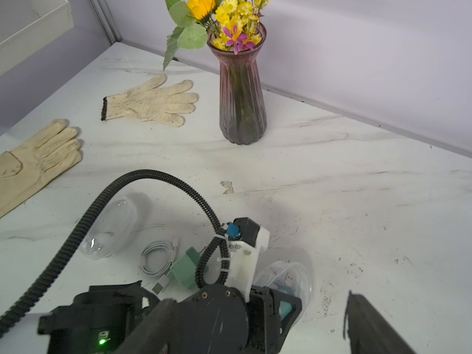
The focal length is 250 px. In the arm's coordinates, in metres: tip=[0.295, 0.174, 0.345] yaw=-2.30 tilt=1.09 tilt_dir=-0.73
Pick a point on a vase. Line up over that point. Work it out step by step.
Vase: at (243, 119)
Going straight down, the gripper lands at: (261, 344)
Gap right in the image ~ -0.038 m
Gap up in the image ~ 0.353 m
Image right, in the arm's axes = (cos(yaw), sin(yaw)) = (cos(-2.30), sin(-2.30)) = (-0.666, -0.746)
Image up, in the arm's axes = (-sin(yaw), cos(yaw)) = (0.746, -0.666)
Move = gap right * image right + gap up * image up = -0.038 * (-0.666, -0.746) + 0.353 * (0.746, -0.666) = (0.289, -0.207) m
Target = tip + move = (0.295, 0.174) + (0.289, -0.207) = (0.584, -0.033) m
Distance to move = sqrt(0.289**2 + (-0.207)**2) = 0.355 m
Already lined up (within 0.02 m)? 0.355 >= 0.02, so no
